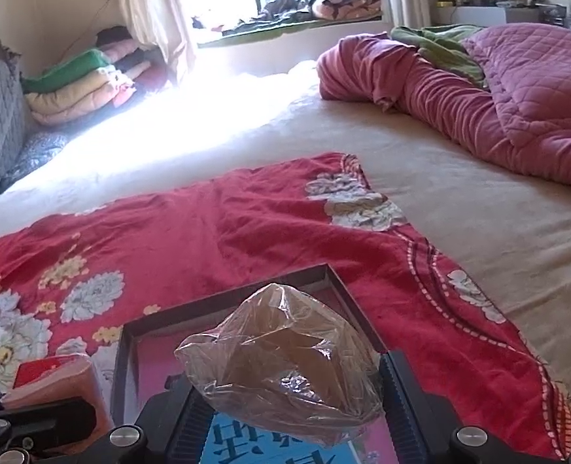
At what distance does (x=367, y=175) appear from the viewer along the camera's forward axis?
67.8 centimetres

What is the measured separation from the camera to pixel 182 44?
2.442 m

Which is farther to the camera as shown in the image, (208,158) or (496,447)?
(208,158)

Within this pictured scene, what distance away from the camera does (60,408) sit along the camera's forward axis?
13.3 centimetres

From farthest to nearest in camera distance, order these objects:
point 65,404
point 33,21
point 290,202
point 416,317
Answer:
point 33,21 > point 290,202 > point 416,317 > point 65,404

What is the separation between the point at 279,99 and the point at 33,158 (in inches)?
39.24

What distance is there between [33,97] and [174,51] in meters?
1.081

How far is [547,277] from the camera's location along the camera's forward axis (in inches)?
14.29

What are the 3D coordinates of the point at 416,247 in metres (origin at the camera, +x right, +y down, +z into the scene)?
(0.148, 0.016, 0.441)

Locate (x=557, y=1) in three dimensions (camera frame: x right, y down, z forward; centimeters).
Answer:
(175.1, -155.2, 188.3)

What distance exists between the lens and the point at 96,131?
1.607 m

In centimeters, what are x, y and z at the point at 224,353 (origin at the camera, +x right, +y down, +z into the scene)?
(-1.5, 3.0, 9.8)

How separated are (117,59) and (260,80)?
3.269ft

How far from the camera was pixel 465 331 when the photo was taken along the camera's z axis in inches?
12.71

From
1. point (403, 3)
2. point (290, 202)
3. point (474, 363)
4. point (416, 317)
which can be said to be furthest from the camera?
point (403, 3)

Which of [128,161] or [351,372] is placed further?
[128,161]

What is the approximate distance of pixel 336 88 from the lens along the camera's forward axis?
1129 millimetres

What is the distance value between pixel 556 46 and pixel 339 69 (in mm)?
598

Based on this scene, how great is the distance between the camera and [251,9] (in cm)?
324.5

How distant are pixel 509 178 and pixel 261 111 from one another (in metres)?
0.831

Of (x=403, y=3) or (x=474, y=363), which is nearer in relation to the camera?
(x=474, y=363)

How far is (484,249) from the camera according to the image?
0.429 metres

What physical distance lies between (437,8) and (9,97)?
2.961 metres
